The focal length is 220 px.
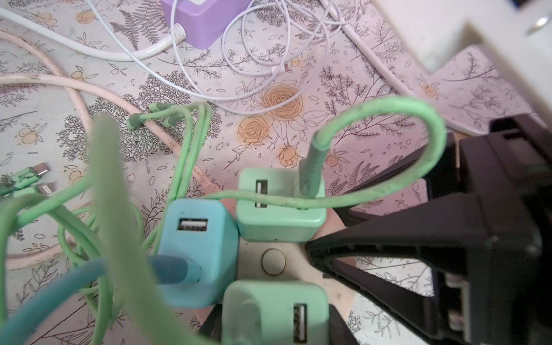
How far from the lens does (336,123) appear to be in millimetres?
67

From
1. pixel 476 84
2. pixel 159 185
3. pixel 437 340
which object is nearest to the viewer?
pixel 437 340

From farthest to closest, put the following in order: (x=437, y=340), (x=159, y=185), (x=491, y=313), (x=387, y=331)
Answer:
1. (x=159, y=185)
2. (x=387, y=331)
3. (x=437, y=340)
4. (x=491, y=313)

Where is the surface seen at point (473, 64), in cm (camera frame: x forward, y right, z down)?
(25.4, 22.0, -11.1)

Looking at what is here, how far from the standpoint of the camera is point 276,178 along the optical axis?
0.11m

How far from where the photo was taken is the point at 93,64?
0.21 m

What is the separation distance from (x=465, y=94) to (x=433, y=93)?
3.5 centimetres

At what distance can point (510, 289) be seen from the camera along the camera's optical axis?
5.9 centimetres

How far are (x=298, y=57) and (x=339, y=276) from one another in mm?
205

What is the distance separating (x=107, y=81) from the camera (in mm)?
207

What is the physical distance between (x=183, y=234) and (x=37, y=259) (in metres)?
0.14

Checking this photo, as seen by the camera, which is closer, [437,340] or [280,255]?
[437,340]

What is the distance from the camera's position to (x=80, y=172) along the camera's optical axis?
0.562ft

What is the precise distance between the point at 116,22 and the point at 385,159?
297mm

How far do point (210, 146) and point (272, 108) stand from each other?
6.4cm

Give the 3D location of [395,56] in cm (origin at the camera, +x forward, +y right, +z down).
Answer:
(25.0, 13.1, -11.8)

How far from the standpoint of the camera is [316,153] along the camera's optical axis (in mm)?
74

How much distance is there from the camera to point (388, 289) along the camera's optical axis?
0.10 metres

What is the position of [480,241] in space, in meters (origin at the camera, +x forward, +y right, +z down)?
(0.061, 0.058, 0.018)

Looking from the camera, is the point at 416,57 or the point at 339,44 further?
the point at 339,44

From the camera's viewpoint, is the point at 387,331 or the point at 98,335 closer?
the point at 98,335

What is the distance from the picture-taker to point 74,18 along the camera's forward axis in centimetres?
23.6

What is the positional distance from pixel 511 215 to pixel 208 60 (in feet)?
0.79
